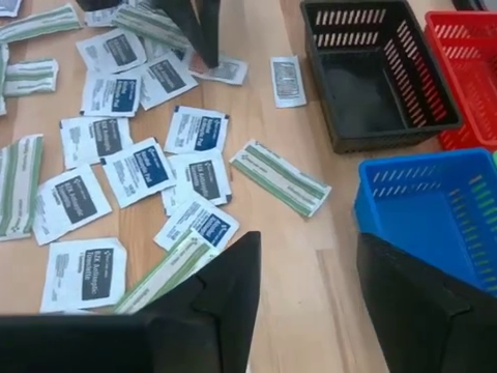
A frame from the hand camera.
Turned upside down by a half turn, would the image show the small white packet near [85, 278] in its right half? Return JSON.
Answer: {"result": "yes"}
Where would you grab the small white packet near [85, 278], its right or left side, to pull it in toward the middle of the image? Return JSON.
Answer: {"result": "right"}
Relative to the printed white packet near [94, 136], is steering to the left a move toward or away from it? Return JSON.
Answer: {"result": "toward"}
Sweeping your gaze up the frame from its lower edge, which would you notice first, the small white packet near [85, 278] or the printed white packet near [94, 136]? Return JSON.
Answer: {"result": "the small white packet"}
